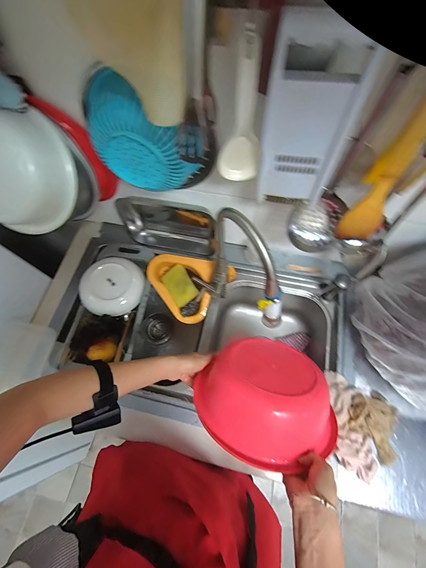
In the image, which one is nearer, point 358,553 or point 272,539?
point 272,539

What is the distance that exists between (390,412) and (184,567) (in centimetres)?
53.1

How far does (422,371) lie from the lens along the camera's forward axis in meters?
0.50

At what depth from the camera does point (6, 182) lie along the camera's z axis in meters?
0.47

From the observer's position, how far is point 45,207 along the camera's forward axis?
0.51m

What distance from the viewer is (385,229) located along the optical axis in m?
0.49

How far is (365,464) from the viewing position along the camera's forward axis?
56.1 cm

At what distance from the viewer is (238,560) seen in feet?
1.17

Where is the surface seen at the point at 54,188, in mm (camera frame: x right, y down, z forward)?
(-317, -192, 503)

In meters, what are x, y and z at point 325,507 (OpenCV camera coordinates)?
(0.147, 0.291, 0.328)

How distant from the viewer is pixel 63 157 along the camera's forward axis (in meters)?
0.48

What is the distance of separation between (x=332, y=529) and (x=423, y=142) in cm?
50.0

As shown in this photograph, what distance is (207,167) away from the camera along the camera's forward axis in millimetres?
512

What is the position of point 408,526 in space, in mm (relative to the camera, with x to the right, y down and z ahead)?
(924, 1147, 1187)

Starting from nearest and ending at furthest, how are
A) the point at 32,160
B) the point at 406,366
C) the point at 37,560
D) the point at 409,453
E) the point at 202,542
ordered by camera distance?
the point at 37,560, the point at 202,542, the point at 32,160, the point at 406,366, the point at 409,453

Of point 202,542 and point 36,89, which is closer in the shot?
point 202,542

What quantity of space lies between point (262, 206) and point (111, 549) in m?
0.63

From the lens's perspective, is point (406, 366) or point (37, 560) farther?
point (406, 366)

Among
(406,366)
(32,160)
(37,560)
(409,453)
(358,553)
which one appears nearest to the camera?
(37,560)

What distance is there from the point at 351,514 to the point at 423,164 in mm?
1655

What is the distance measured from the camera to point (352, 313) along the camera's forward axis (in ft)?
2.32

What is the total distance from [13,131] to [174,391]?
65.6cm

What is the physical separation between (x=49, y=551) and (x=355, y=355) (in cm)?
72.1
